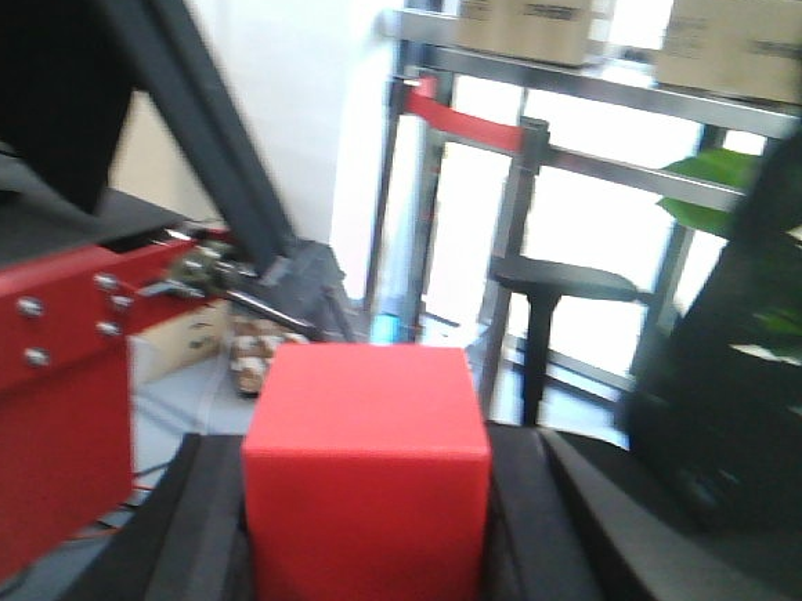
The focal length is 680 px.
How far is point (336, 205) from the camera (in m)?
1.85
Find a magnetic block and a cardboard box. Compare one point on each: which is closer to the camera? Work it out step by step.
Magnetic block: pixel (367, 458), depth: about 8.5 cm
Cardboard box: pixel (555, 22), depth: about 131.2 cm
Depths: 8.5 < 131.2
Answer: magnetic block
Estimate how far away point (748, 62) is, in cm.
112.6
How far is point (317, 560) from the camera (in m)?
0.09
